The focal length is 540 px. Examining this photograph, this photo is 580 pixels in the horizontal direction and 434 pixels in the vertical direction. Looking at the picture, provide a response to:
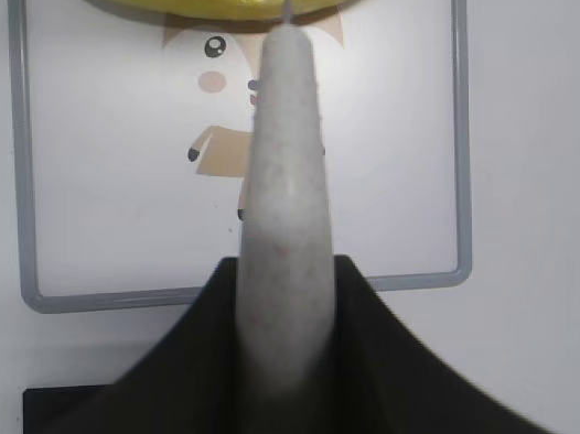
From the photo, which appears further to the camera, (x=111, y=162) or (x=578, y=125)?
(x=578, y=125)

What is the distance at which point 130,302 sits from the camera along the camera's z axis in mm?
267

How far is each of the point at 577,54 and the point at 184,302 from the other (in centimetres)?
23.9

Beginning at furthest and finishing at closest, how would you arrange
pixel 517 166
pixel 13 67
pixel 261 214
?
pixel 517 166
pixel 13 67
pixel 261 214

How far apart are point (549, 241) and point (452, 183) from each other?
2.47 inches

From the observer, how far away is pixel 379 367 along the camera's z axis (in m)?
0.078

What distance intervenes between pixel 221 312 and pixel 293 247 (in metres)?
0.017

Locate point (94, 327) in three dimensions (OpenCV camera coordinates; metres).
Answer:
(-0.096, 0.054, 0.271)

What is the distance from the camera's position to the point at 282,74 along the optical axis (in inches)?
4.27

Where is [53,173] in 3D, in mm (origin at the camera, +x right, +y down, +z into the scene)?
(-113, -21, 259)

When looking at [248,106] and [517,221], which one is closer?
[248,106]

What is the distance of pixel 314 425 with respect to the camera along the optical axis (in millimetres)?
89

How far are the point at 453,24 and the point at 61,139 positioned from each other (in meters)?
0.202

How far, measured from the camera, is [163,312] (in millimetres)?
274

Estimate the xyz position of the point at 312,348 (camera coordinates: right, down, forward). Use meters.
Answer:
(0.004, 0.022, 0.091)

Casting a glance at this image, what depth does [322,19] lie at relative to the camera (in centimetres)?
26.5

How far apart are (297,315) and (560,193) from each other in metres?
0.244

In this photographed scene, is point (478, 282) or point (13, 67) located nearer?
point (13, 67)

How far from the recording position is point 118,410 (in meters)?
0.069

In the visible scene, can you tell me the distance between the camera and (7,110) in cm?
25.9

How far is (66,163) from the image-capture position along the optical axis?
25.9cm

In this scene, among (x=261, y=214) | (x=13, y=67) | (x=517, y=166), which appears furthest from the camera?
(x=517, y=166)
